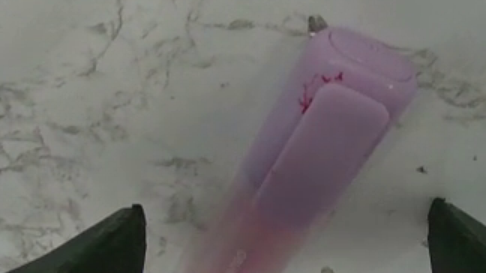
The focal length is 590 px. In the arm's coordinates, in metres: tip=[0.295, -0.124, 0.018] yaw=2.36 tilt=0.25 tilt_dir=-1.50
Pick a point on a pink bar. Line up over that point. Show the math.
Pink bar: at (293, 182)
Where the gripper would land: (286, 212)
Error right in the picture ≈ 0.002 m
Error up in the picture ≈ 0.016 m
Picture right, in the arm's axes = (cos(yaw), sin(yaw)) = (cos(2.36), sin(2.36)) = (-0.710, 0.704)
Picture up, in the arm's axes = (-sin(yaw), cos(yaw)) = (-0.704, -0.710)
Move = error right * picture right + error up * picture up = 0.002 * (-0.710, 0.704) + 0.016 * (-0.704, -0.710) = (-0.013, -0.010) m
Target = tip + move = (0.295, -0.124) + (-0.013, -0.010) = (0.282, -0.134) m
Distance to move = sqrt((-0.013)^2 + (-0.010)^2) = 0.016 m
Lined up to begin with (within 0.02 m)? 0.016 < 0.02, so yes
